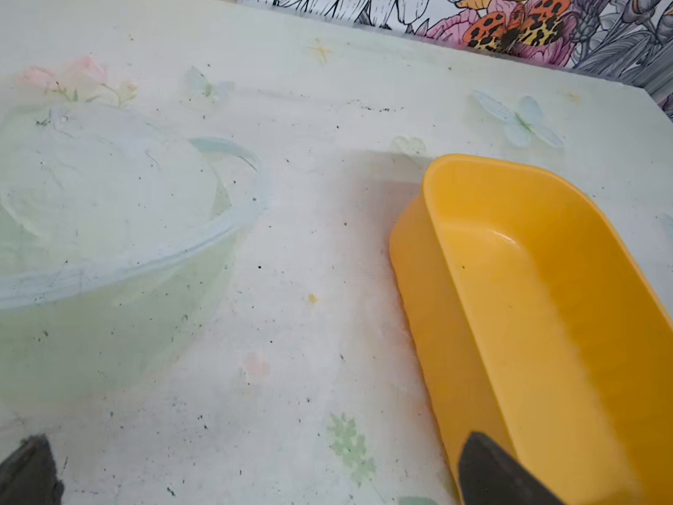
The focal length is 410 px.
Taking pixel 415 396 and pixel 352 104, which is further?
pixel 352 104

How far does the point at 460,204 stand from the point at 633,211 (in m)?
0.277

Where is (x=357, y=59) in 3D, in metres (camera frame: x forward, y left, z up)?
(0.446, -0.019, 0.196)

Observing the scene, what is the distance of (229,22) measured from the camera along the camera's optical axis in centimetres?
38.6

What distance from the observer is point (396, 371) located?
0.920 ft

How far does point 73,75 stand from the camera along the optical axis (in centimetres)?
27.7

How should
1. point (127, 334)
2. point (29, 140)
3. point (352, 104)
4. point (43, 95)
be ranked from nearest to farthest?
point (127, 334), point (29, 140), point (43, 95), point (352, 104)

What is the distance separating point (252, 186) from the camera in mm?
301

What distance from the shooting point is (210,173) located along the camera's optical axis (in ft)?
0.952

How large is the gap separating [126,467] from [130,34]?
314 mm

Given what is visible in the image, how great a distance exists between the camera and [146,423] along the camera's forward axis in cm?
19.9

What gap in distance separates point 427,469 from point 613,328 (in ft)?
0.575

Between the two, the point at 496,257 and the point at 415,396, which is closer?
the point at 415,396

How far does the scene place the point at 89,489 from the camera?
0.176 m

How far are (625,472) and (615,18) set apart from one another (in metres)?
0.593

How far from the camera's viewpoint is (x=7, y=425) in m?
0.171

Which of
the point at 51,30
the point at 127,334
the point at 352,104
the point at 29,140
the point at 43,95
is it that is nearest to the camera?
the point at 127,334

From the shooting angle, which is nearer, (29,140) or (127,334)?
(127,334)

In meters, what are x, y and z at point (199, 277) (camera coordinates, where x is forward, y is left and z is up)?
(0.248, 0.087, -0.014)

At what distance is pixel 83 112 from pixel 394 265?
9.78 inches

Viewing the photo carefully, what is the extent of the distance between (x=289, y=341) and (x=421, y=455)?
9.7 cm

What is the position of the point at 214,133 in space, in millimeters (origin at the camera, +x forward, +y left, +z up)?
(310, 98, 88)

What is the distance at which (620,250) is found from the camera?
33.4 centimetres
